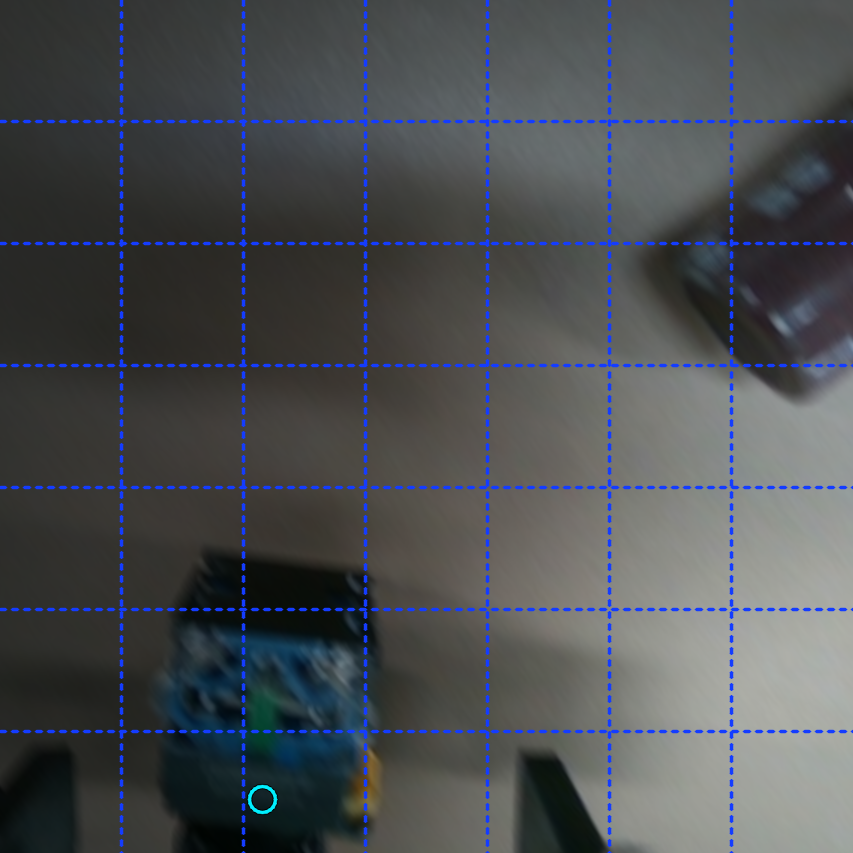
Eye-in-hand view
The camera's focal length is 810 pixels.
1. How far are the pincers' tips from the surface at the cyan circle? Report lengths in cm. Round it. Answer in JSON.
{"value_cm": 3}
